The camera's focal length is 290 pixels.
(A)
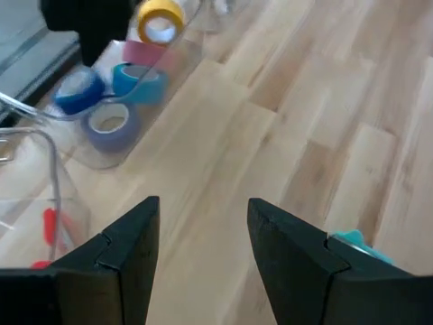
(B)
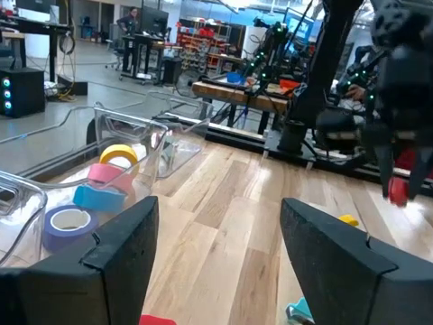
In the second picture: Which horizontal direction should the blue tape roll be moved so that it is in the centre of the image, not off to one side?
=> right
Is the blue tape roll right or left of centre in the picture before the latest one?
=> left
